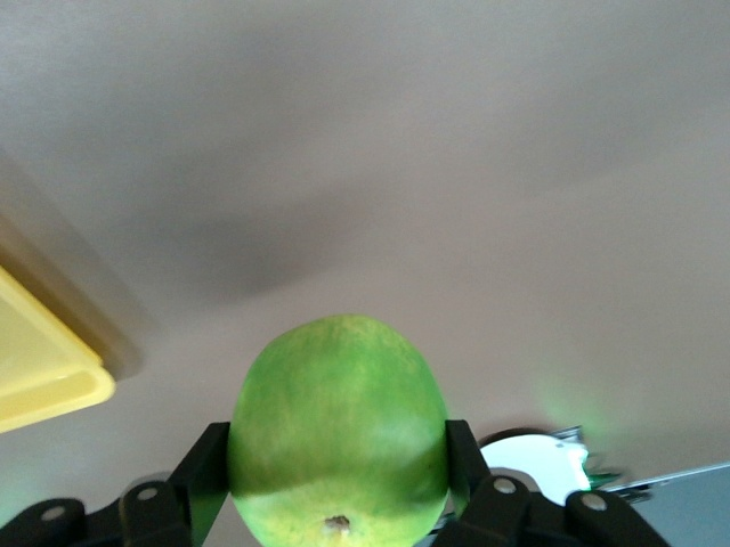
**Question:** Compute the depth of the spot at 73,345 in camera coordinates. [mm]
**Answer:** That's 395 millimeters.

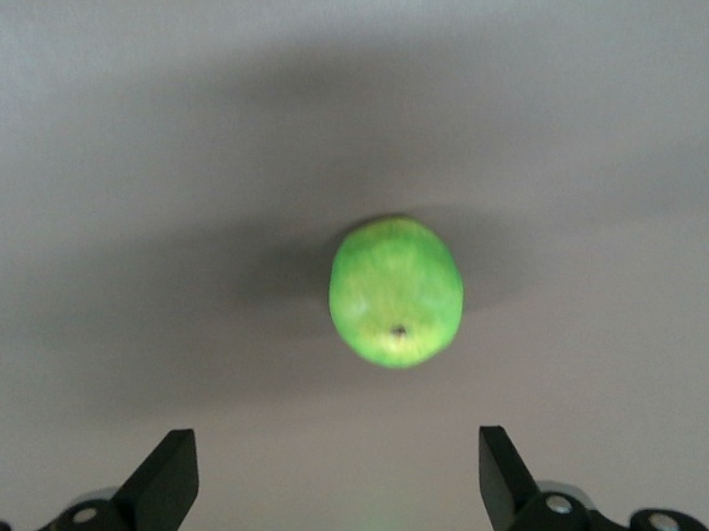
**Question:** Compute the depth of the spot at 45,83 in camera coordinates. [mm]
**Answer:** That's 270 millimeters.

